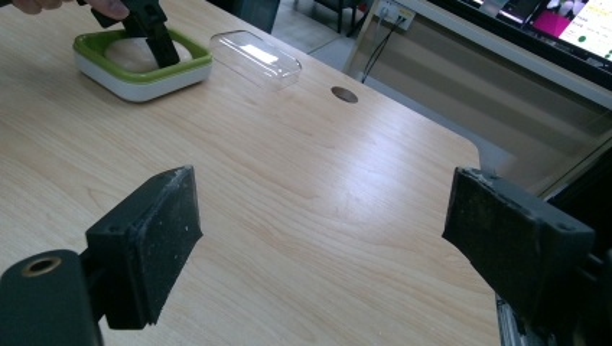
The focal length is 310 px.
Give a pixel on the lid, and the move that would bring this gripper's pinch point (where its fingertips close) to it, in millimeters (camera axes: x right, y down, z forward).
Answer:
(256, 59), offset (-80, -171, 344)

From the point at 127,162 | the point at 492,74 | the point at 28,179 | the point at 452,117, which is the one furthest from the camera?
the point at 452,117

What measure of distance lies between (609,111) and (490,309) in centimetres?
162.1

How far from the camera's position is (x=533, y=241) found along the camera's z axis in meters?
0.069

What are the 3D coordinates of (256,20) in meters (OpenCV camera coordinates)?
(-0.297, -0.919, 1.890)

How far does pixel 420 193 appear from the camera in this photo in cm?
39.2

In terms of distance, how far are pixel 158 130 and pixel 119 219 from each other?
0.895ft

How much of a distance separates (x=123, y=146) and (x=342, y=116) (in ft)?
0.965

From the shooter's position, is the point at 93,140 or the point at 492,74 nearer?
the point at 93,140

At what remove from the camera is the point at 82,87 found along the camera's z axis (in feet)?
1.044

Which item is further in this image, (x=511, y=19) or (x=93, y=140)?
(x=511, y=19)

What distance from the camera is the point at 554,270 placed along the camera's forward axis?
65mm

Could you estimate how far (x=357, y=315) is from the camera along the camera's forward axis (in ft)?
0.791

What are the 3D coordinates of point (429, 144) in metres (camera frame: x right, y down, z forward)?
(0.197, -0.044, 0.498)

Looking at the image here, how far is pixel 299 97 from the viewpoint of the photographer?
462 mm

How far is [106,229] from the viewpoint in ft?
0.201

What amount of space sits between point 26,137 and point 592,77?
6.196 feet

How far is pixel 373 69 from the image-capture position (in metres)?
1.588
